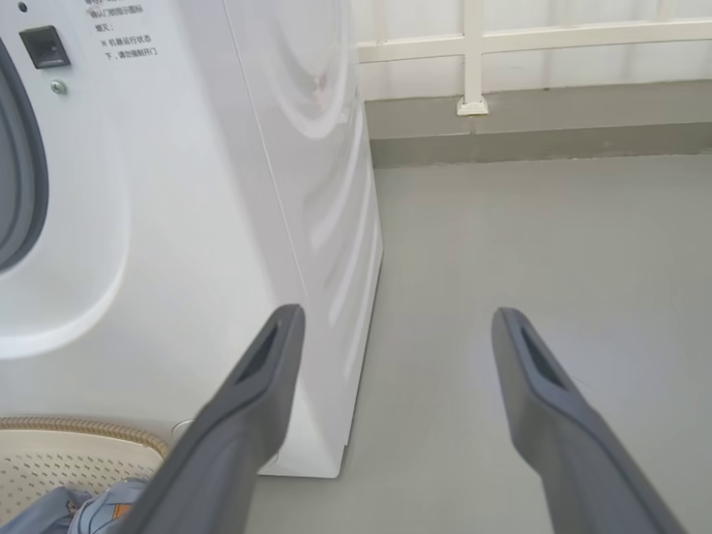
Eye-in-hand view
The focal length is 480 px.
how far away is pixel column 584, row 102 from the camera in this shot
About 1.04 m from the camera.
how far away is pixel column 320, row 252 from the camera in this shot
About 0.44 m from the camera.
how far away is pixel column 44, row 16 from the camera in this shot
About 0.25 m from the camera.
